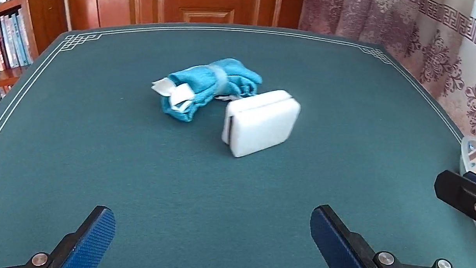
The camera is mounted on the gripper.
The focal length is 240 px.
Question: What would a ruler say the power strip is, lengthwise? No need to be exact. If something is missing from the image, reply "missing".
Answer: missing

Question: Find the rolled blue cloth. Give the pixel, then the depth in cm. If something is missing from the image, reply "missing".
Answer: 209,90, 22 centimeters

Question: Point to a teal mat, then give the depth in cm. If something is missing from the image, reply "missing".
Answer: 174,176, 19 centimeters

Question: The white rounded block length? No need to be exact. If something is missing from the image, reply "missing".
Answer: I'd guess 7 centimeters.

